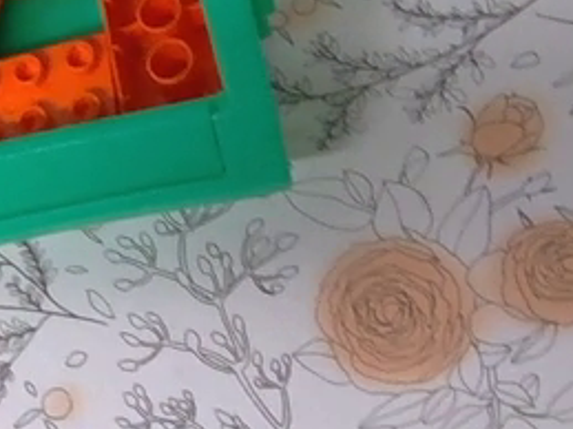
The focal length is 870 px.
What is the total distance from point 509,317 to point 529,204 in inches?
1.17

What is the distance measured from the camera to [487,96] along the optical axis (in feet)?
0.804

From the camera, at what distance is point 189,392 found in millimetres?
238

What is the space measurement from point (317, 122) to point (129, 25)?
0.198 feet

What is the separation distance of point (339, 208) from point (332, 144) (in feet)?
0.061

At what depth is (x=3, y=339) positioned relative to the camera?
0.249 metres

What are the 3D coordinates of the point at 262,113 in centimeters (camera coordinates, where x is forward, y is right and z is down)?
(20.5, -0.6, -2.4)

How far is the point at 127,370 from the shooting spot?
0.793ft

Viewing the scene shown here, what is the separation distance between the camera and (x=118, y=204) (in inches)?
8.62

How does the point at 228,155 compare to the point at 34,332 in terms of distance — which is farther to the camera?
the point at 34,332

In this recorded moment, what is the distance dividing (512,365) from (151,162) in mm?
103

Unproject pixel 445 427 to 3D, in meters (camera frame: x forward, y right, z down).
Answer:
(0.227, 0.039, 0.053)

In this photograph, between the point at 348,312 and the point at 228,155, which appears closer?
the point at 228,155

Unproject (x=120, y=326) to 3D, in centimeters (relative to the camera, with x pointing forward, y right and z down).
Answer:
(24.5, -4.8, 3.2)

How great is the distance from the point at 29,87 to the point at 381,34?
10.2cm

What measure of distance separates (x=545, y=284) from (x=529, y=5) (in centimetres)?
7.7

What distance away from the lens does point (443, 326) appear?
9.16 inches

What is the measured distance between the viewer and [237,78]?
0.199 meters

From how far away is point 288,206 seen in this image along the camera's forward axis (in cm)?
24.6

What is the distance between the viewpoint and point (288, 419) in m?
0.233
